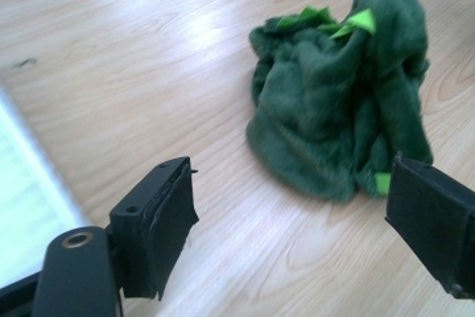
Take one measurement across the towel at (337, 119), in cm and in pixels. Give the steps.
True size ≈ 12.6 cm
Edges: (335, 22), (340, 200)
Apparent size = √((340 − 335)² + (200 − 22)²) = 178 px
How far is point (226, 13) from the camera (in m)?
0.333
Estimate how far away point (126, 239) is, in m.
0.067
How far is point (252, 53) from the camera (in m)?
0.299
